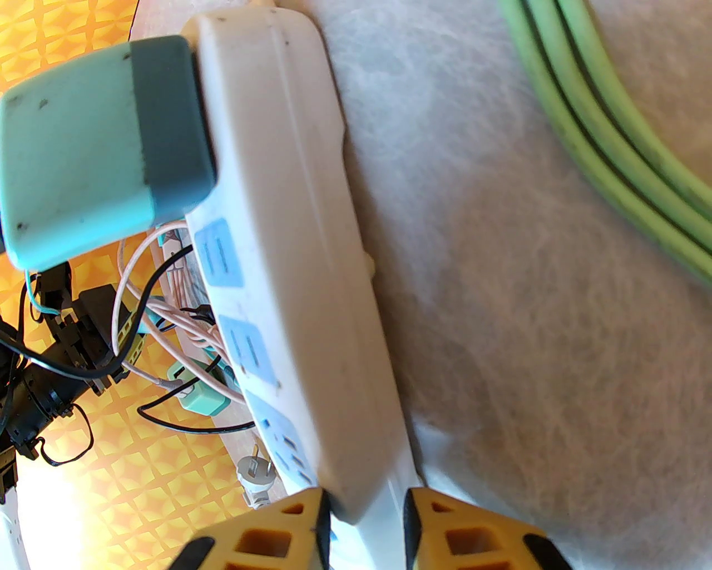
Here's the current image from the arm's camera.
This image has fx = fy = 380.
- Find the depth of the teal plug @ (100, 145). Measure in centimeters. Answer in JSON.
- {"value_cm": 5}
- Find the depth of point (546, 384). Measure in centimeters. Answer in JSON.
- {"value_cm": 6}
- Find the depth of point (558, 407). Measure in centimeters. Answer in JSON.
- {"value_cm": 6}
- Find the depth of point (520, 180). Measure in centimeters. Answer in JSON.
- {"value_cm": 5}
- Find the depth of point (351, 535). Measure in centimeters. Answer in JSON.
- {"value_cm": 9}
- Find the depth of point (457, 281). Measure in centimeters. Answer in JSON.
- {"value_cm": 7}
